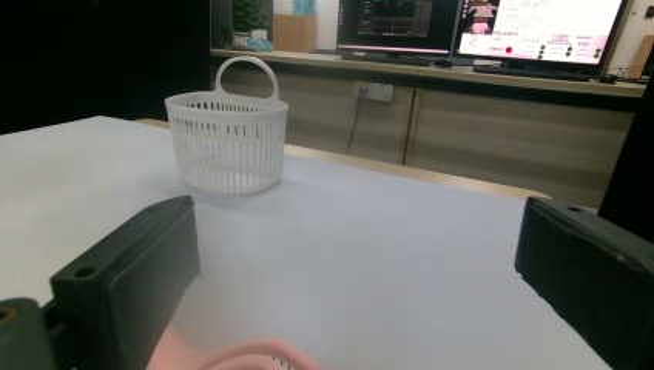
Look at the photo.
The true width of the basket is 0.13 m.
